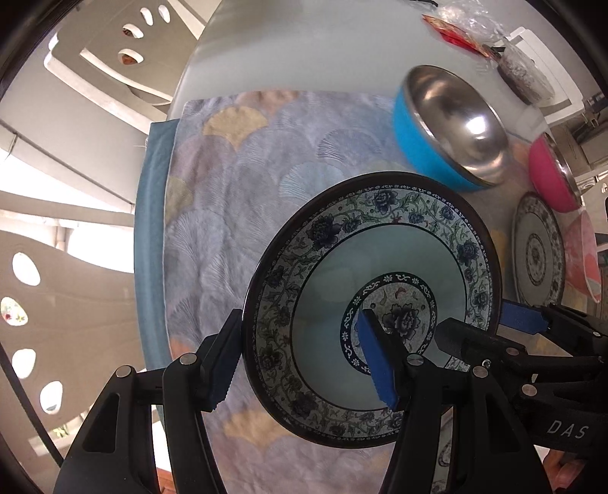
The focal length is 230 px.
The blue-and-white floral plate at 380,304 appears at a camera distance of 131 millimeters.
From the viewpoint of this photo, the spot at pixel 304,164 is 191 millimeters away.
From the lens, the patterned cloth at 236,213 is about 185 millimeters away.
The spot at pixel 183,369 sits 67 millimeters from the camera.
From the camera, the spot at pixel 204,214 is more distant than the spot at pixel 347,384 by 57 millimeters.
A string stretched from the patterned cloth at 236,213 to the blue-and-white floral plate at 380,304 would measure 130 millimeters.
